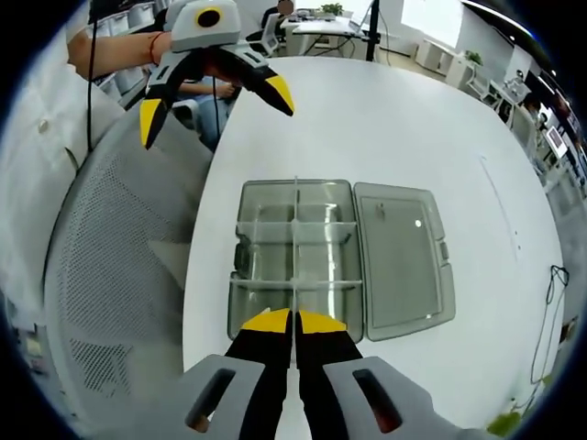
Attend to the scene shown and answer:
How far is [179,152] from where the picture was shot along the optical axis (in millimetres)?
237

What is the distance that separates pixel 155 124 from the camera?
0.376ft

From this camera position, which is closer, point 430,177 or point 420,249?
point 420,249

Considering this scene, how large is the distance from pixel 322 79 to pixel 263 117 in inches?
8.98

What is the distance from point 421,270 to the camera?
174mm

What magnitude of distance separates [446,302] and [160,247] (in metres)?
0.36

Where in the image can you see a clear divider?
(293, 240)

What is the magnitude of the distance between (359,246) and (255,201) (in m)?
0.12

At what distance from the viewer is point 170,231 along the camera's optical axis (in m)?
0.23

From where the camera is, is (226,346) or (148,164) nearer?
(226,346)

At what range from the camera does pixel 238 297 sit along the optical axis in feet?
0.56

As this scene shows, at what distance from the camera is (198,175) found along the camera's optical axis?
0.889 ft

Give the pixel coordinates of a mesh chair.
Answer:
(111, 266)

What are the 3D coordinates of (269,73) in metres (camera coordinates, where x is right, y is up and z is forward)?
(-0.025, 0.153, 0.152)

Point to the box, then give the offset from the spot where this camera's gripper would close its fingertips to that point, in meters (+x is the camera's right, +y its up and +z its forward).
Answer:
(276,261), offset (-0.023, 0.021, 0.085)

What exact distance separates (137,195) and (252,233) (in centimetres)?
17.1

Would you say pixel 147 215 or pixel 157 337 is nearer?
pixel 157 337

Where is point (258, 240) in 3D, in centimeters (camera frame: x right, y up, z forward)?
(-4.0, -1.8, 21.3)

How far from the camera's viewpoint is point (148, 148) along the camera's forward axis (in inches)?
4.48

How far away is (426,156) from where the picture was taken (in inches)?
10.68
